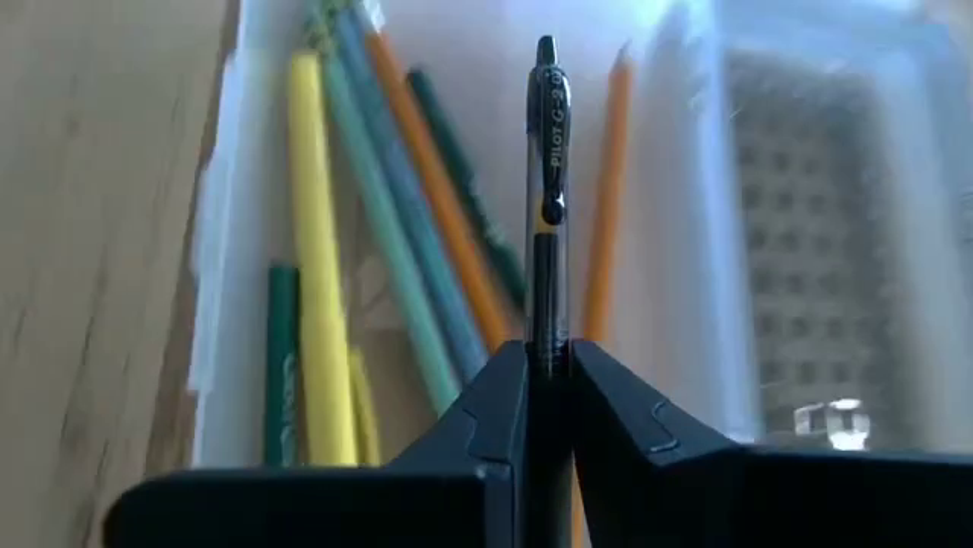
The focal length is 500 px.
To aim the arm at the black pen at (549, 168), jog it 0 centimeters to the right and 4 centimeters up.
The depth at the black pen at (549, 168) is 10 centimeters.
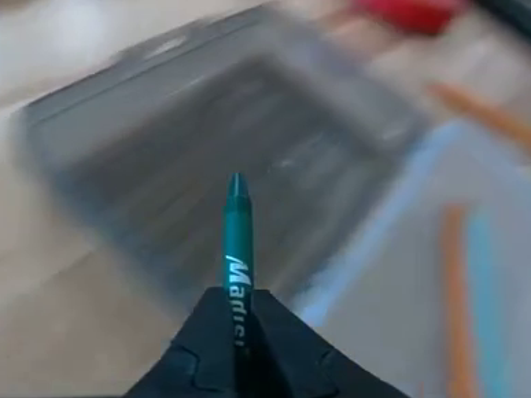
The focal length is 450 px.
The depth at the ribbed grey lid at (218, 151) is 24 centimeters.
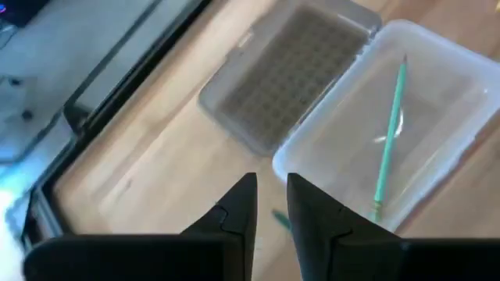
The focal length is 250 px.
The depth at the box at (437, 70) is 28 centimeters.
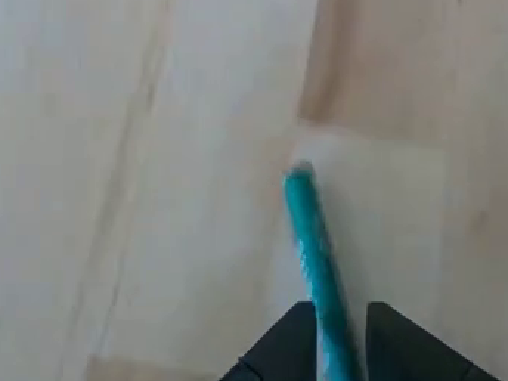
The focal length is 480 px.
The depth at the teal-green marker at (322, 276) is 12 centimeters.
